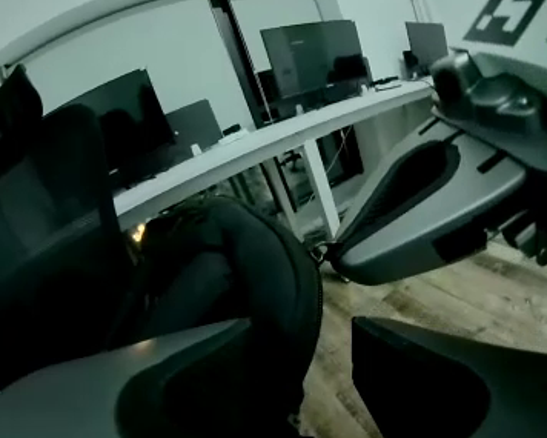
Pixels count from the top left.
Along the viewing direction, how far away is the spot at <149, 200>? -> 65.0 centimetres
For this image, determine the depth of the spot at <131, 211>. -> 63.8 centimetres
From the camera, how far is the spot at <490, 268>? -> 79.3 centimetres
